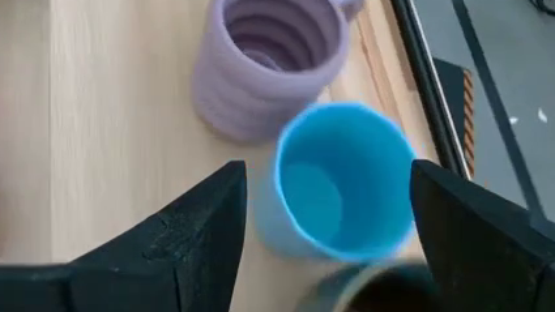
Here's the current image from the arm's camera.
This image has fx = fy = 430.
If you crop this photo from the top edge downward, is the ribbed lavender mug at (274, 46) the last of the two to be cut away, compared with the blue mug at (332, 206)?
no

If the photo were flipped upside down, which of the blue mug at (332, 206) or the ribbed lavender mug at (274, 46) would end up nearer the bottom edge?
the ribbed lavender mug

